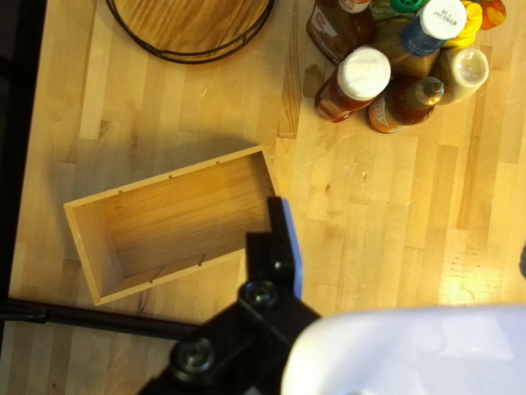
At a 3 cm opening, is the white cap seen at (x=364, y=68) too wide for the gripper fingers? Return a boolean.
True
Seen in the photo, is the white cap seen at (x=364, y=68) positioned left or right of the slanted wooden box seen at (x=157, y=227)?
right
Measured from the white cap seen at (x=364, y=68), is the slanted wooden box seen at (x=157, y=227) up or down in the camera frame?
down
